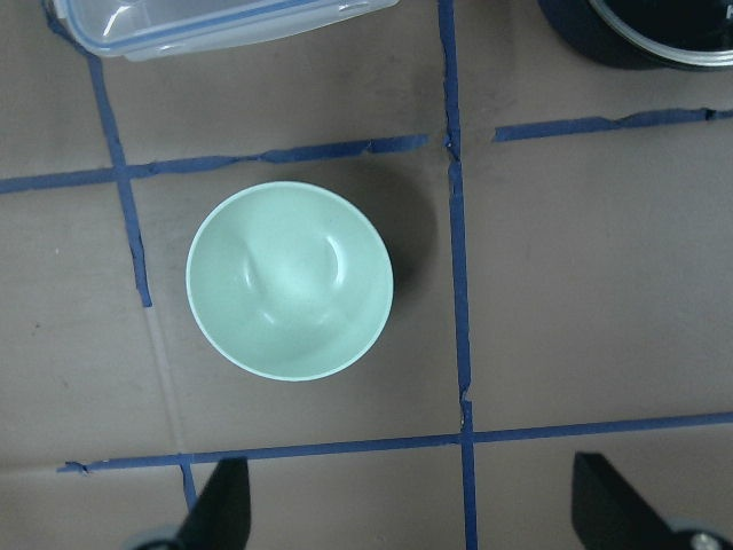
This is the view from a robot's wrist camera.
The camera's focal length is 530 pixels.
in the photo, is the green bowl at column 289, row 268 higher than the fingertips yes
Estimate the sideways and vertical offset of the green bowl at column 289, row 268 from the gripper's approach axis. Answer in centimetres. 7.2 cm left, 4.1 cm up
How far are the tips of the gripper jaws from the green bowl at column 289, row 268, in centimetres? 25.3 cm
